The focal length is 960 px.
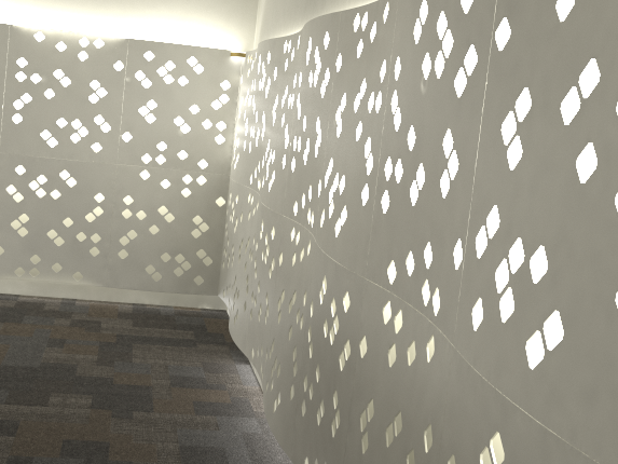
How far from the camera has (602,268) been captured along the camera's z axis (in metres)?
1.11

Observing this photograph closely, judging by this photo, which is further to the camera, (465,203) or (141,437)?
(141,437)

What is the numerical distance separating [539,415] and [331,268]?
1.24 m

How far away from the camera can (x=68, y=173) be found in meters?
5.05

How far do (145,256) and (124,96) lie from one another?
84 centimetres

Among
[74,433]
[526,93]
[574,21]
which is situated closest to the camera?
[574,21]

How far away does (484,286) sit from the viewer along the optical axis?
1.45m

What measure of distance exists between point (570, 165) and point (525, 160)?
0.14m

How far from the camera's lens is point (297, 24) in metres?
3.80

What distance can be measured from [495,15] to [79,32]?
12.1 feet

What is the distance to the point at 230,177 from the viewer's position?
16.1 ft

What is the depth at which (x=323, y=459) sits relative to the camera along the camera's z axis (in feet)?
8.13

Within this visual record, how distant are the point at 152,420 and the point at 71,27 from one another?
8.05 feet

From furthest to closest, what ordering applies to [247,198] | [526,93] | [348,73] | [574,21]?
1. [247,198]
2. [348,73]
3. [526,93]
4. [574,21]

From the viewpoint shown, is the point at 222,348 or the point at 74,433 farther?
the point at 222,348

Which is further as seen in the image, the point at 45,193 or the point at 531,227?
the point at 45,193

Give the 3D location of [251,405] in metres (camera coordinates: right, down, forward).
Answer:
(-0.22, 0.66, 3.65)

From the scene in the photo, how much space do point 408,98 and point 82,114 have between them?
3.26 metres

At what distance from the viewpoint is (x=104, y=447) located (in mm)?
3033

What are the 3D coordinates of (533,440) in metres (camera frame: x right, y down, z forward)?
(0.28, 0.26, 1.22)

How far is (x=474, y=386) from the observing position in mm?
1439

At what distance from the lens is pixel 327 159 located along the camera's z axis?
105 inches

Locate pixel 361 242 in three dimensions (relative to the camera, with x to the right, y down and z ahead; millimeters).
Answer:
(121, 23, 2204)
